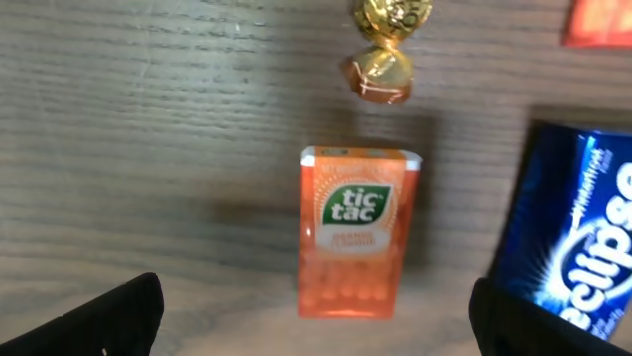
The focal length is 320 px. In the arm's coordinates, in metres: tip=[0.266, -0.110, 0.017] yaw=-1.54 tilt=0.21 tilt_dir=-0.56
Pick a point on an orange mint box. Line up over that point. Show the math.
Orange mint box: at (357, 229)
Spot straight below the gripper: (307, 271)
Gap right in the image: about 0.017 m
Gap up in the image: about 0.016 m
Image right, in the arm's axes = (cos(yaw), sin(yaw)) = (cos(-1.54), sin(-1.54)) = (0.031, -1.000)
Image up, in the arm's axes = (-sin(yaw), cos(yaw)) = (1.000, 0.031)
Move = gap right * image right + gap up * image up = 0.017 * (0.031, -1.000) + 0.016 * (1.000, 0.031) = (0.017, -0.017) m
Target = tip + move = (0.266, -0.110) + (0.017, -0.017) = (0.283, -0.127) m
Distance to move = sqrt(0.017^2 + (-0.017)^2) = 0.024 m
Already lined up (within 0.02 m)? 0.024 >= 0.02, so no
